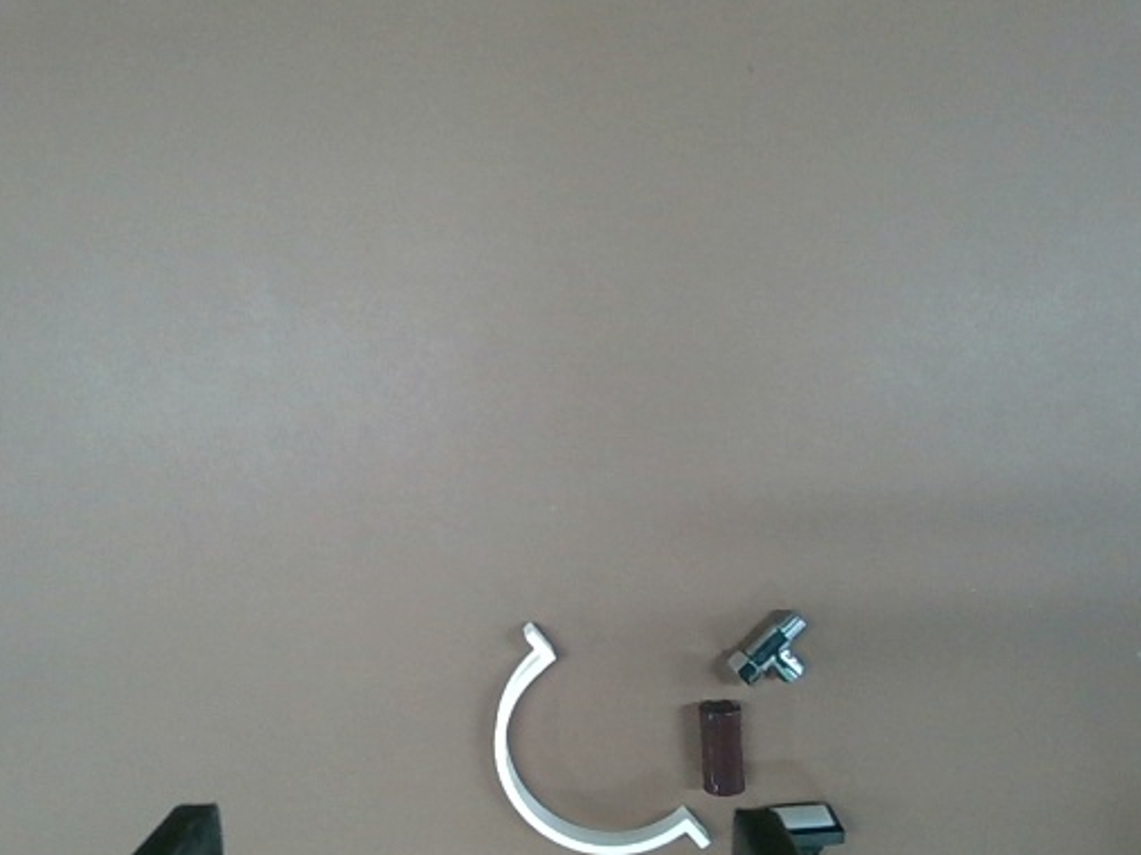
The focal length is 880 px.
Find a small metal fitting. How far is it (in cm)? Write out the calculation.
Location: (766, 655)
Edge pixels: (749, 682), (807, 625)
Size in the image = sqrt((807 - 749)^2 + (682 - 625)^2) = 81 px
True size: about 5.5 cm
Distance = focal length * true size / size in the image = 880 * 5.5 / 81 = 59.8 cm
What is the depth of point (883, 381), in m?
0.594
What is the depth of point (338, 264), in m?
0.592
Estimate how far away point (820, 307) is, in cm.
59.0
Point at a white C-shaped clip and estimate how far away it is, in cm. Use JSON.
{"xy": [606, 844], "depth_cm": 61.9}
